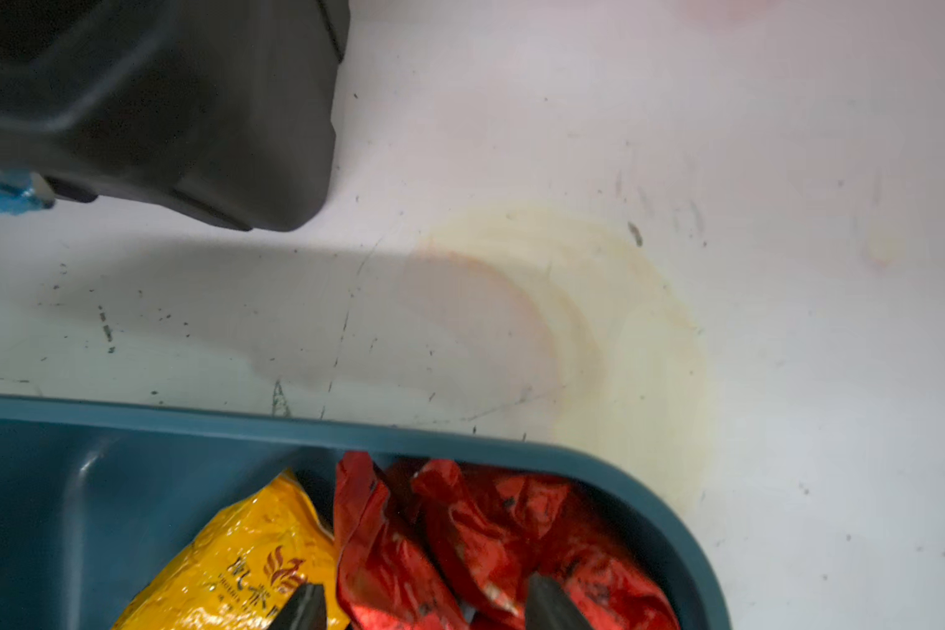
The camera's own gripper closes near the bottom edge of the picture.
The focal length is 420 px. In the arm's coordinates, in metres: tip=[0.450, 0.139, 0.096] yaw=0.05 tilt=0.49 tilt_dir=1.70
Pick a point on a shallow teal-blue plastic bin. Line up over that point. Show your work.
Shallow teal-blue plastic bin: pixel (18, 508)
Going straight down, the gripper lands at: (427, 562)
Offset right in the picture ~ -0.158 m
Offset up in the picture ~ 0.001 m
Picture right, in the arm's axes = (cos(yaw), sin(yaw)) = (cos(0.05), sin(0.05)) = (0.999, 0.050)
Picture up, in the arm's axes = (-sin(yaw), cos(yaw)) = (-0.050, 0.999)
Move = offset right * picture right + offset up * picture up = -0.158 * (0.999, 0.050) + 0.001 * (-0.050, 0.999) = (-0.158, -0.007) m
Target = tip + move = (0.450, 0.139) + (-0.158, -0.007) = (0.292, 0.132) m
Length of the move = sqrt((-0.158)**2 + (-0.007)**2) = 0.158 m
Lined up already (within 0.02 m)? 0.158 >= 0.02, so no
